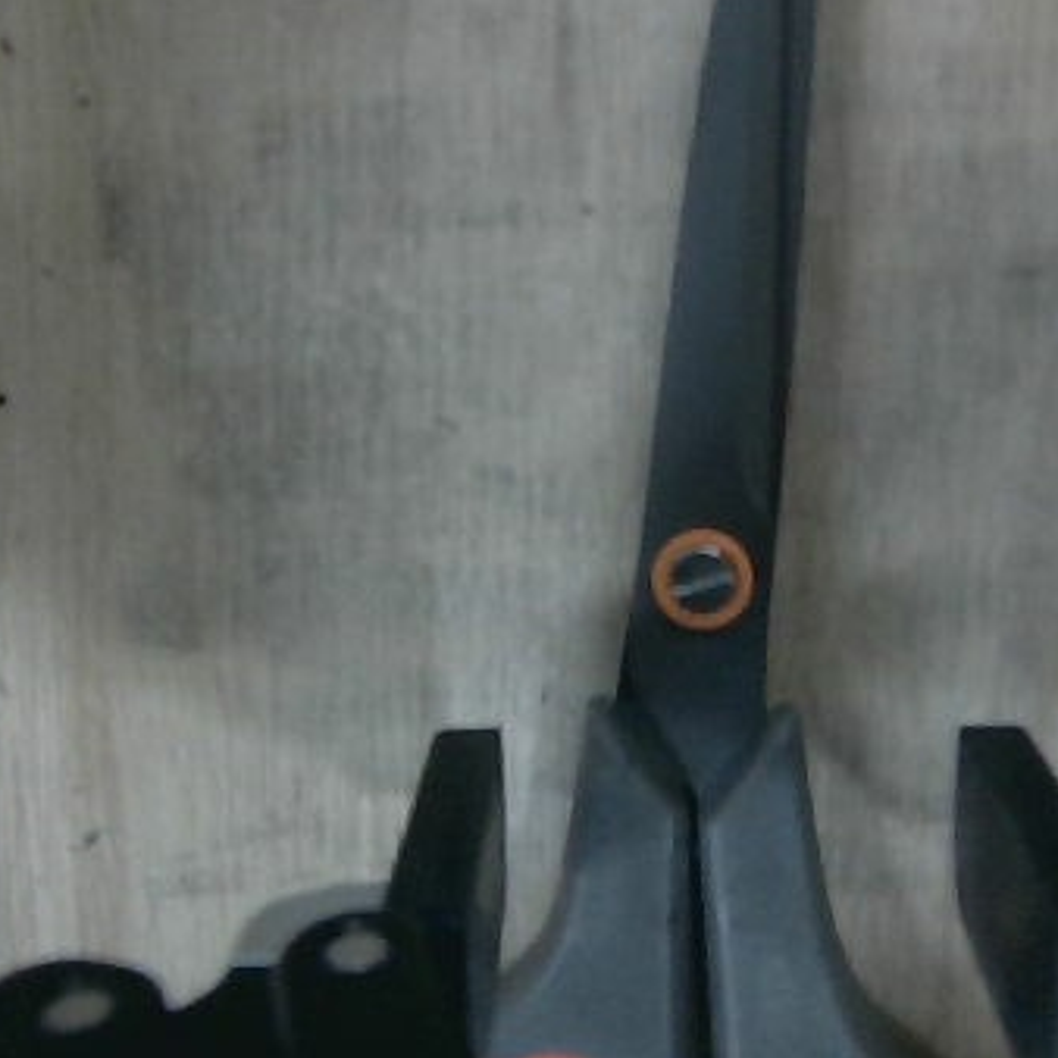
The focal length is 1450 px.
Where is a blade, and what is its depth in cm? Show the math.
Position in the image: (724, 380)
Endpoints: (675, 279), (794, 288)
Size in pixels = √((794 − 675)² + (288 − 279)²) = 119 px
Actual size ≈ 1.2 cm
Distance = focal length × actual size / size in pixels = 1450 × 1.2 / 119 = 14.6 cm
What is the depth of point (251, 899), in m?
0.162
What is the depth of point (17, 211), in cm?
15.5
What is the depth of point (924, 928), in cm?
15.6
